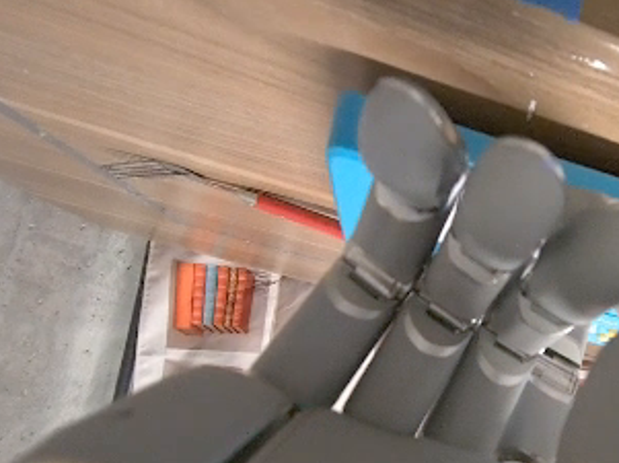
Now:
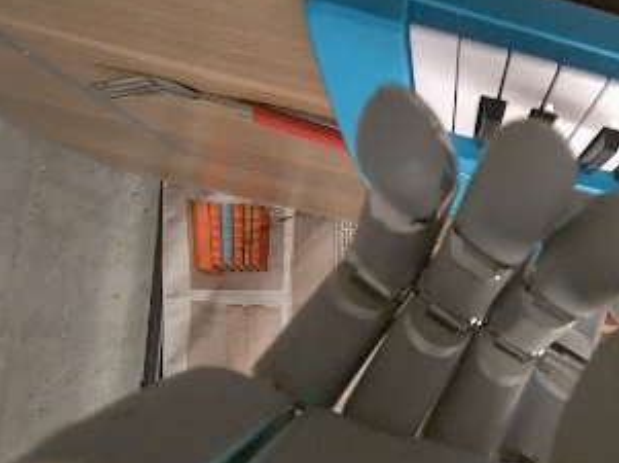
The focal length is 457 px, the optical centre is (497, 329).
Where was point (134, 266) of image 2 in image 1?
[109, 322]
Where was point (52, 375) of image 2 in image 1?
[6, 434]
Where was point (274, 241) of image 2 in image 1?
[257, 304]
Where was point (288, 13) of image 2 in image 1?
[305, 132]
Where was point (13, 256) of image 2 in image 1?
out of view
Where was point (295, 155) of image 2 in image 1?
[290, 233]
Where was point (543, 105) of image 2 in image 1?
hidden
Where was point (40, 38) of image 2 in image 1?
[60, 125]
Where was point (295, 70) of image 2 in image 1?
[302, 172]
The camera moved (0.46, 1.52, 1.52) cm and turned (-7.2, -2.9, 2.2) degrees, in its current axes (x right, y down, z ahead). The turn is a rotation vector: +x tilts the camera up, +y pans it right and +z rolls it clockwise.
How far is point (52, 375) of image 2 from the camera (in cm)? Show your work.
Match in image 1: (6, 434)
Lens distortion: small, but non-square pixels can throw off triangulation
Depth ≈ 66.8 cm
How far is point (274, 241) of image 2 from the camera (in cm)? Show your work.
Match in image 1: (257, 304)
Lens distortion: small, but non-square pixels can throw off triangulation
Depth ≈ 80.5 cm
